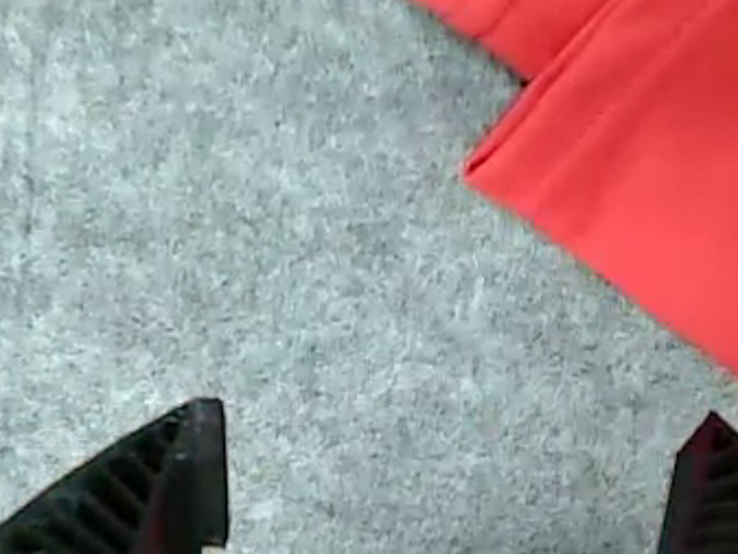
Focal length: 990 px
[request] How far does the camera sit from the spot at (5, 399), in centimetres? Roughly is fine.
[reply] 21
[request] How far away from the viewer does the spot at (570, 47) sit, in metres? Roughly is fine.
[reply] 0.17
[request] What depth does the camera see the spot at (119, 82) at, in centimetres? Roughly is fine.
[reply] 19
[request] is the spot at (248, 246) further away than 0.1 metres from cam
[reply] Yes
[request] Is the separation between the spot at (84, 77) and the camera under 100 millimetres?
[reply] No
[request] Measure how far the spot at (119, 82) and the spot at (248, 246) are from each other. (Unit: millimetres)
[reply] 41
